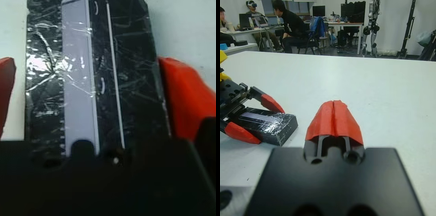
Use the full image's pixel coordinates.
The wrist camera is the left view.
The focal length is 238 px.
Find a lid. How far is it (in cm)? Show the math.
Location: (85, 58)
Edge pixels: (26, 76), (156, 54)
Size in pixels = √((156 − 26)² + (76 − 54)²) = 132 px
Physical size ≈ 5.9 cm
Distance from the camera = focal length × physical size / size in pixels = 238 × 5.9 / 132 = 10.6 cm
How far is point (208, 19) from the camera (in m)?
0.141
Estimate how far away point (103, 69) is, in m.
0.105
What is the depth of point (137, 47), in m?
0.106
